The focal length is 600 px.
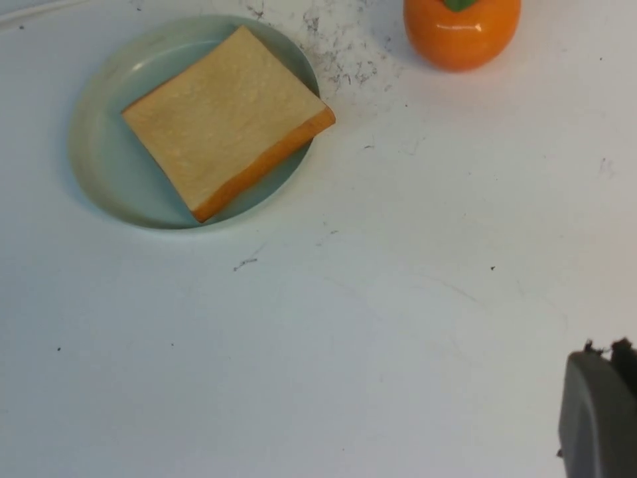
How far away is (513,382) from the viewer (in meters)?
0.34

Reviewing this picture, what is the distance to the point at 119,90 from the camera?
1.578 ft

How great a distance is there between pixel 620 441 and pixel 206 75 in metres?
0.42

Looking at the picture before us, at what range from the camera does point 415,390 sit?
13.92 inches

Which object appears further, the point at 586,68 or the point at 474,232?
the point at 586,68

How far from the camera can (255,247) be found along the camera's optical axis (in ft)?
1.36

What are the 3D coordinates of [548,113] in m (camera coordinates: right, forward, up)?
(0.163, 0.419, 0.090)

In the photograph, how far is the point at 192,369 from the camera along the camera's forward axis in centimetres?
38.6

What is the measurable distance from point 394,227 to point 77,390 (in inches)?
8.99

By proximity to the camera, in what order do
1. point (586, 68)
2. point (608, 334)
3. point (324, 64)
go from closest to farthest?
point (608, 334) < point (586, 68) < point (324, 64)

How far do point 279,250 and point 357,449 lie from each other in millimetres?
140

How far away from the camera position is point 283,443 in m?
0.36

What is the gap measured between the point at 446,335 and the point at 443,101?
0.18 metres

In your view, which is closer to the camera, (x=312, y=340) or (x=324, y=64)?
(x=312, y=340)

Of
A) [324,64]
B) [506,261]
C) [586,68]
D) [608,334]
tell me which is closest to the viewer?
[608,334]

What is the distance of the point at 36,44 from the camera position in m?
0.54

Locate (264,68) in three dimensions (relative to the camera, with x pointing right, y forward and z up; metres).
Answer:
(-0.038, 0.437, 0.121)

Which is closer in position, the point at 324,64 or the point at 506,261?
the point at 506,261

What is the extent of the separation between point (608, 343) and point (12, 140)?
45.7 cm

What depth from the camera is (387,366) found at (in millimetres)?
363

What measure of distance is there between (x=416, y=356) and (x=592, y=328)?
0.11m

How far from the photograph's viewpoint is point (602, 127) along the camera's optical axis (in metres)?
0.41

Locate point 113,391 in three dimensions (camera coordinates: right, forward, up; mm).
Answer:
(-128, 390, -96)
